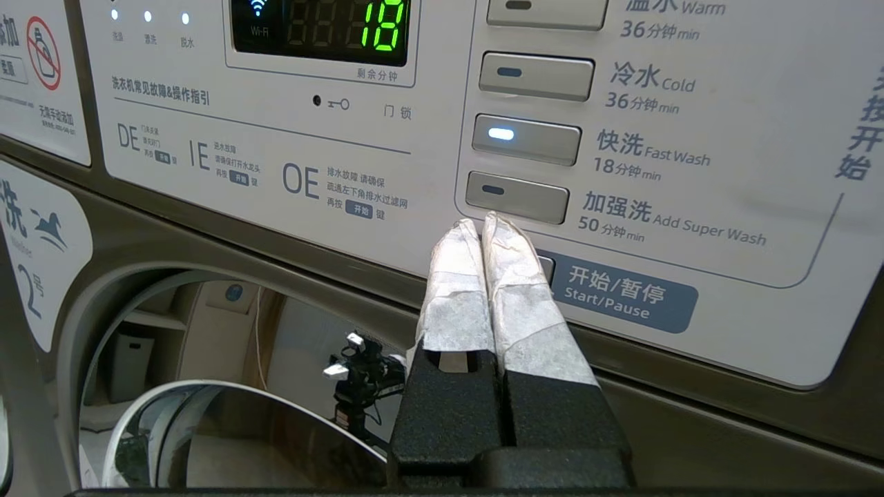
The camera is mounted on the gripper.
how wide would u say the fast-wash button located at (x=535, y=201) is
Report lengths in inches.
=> About 0.4 in
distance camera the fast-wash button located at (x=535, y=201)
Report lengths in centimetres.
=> About 14.2 cm
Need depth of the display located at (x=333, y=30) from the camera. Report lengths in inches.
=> About 6.2 in
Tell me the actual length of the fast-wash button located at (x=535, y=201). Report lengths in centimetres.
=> About 3.3 cm
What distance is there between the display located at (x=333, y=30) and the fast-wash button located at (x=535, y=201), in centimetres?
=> About 9.3 cm
